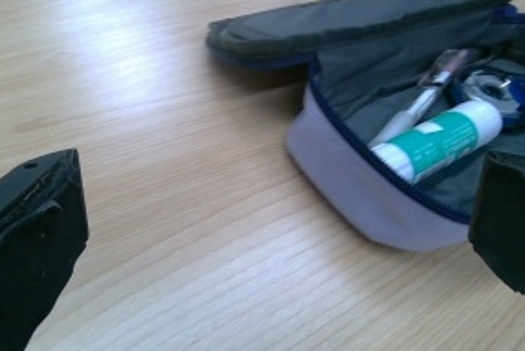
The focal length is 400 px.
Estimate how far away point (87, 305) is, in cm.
16.0
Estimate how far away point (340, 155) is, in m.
0.183
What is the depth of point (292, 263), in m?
0.181
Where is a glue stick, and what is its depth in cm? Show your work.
Pixel: (446, 136)
Edges: (429, 119), (450, 162)
Size in the image = √((450 - 429)² + (162 - 119)²) = 48 px
Physical size ≈ 2.4 cm
Depth = focal length × physical size / size in the image = 400 × 2.4 / 48 = 20.0 cm
